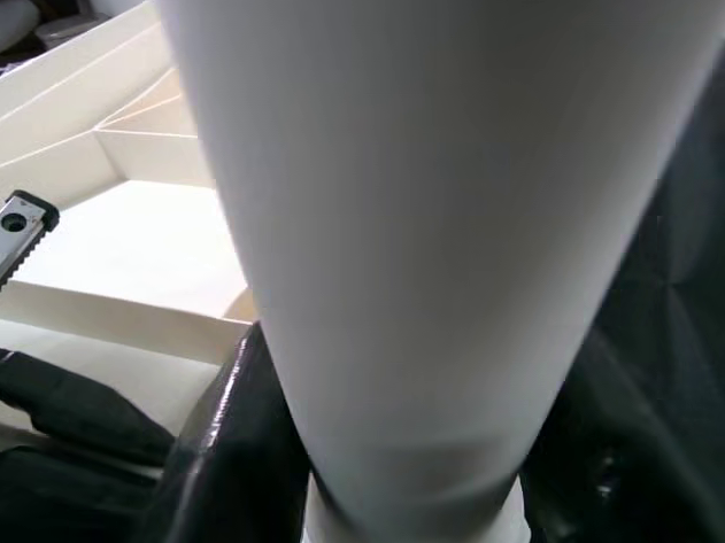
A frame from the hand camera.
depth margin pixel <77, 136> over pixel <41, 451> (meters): 0.134
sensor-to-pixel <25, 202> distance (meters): 0.143
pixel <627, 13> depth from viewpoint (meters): 0.036
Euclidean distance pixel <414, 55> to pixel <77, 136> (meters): 0.304
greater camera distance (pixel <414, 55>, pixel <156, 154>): pixel <156, 154>
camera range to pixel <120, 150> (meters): 0.277
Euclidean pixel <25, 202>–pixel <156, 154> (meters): 0.142
